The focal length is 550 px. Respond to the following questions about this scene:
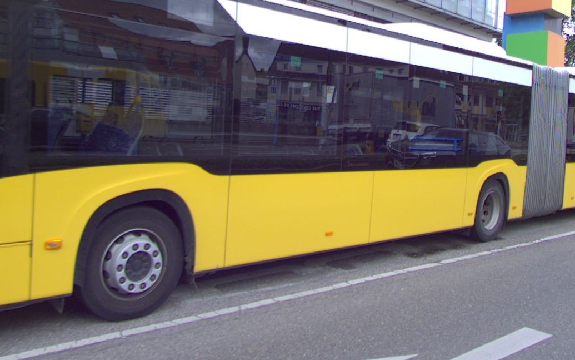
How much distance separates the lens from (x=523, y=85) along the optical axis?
890 cm

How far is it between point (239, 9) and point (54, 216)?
7.70ft

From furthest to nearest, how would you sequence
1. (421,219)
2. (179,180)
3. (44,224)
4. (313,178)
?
(421,219)
(313,178)
(179,180)
(44,224)

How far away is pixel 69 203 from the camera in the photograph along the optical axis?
4.21 metres

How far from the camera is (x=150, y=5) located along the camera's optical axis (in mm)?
4426

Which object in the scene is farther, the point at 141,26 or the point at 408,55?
the point at 408,55

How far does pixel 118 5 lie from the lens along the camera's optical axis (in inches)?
168

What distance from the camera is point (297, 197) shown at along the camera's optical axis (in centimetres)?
572

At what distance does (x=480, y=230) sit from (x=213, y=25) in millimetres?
5419

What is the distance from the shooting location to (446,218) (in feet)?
25.1

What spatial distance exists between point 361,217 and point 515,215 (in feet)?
12.5

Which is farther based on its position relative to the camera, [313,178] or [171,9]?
[313,178]

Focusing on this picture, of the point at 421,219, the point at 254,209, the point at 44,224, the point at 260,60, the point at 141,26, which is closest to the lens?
the point at 44,224

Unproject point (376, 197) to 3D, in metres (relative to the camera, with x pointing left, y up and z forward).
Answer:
(-1.06, -0.20, 6.57)

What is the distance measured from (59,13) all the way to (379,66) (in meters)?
3.61

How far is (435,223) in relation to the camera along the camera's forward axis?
24.5 feet

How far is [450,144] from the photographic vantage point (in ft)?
24.9

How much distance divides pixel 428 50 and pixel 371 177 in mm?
1835

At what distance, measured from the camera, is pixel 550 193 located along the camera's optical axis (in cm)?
990

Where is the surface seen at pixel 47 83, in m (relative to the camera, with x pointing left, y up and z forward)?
(1.73, 0.67, 3.98)

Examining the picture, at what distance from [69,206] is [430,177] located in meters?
4.67

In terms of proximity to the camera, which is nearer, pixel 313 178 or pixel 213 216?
pixel 213 216

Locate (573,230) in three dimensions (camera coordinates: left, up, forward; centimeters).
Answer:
(-501, -85, 961)
